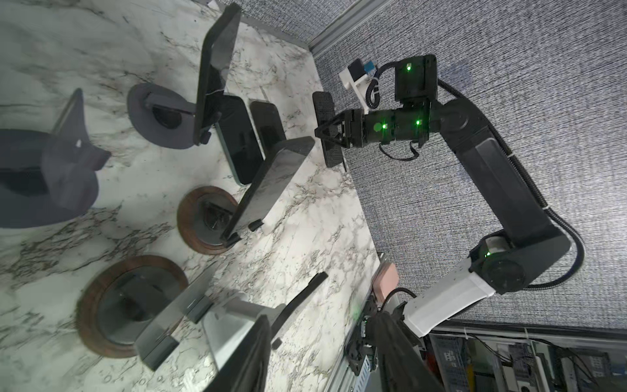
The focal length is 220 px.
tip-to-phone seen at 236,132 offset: 14.2 cm to the left / 1.8 cm up / 32.5 cm forward.
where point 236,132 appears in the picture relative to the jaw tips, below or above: Above.
